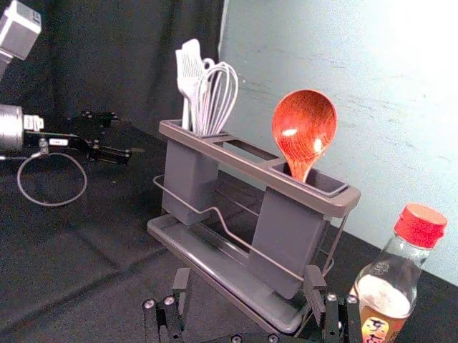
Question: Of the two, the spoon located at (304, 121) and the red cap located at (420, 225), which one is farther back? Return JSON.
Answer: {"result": "spoon"}

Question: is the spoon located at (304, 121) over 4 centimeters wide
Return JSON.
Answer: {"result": true}

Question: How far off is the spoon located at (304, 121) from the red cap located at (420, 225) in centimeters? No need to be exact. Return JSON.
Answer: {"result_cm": 13}

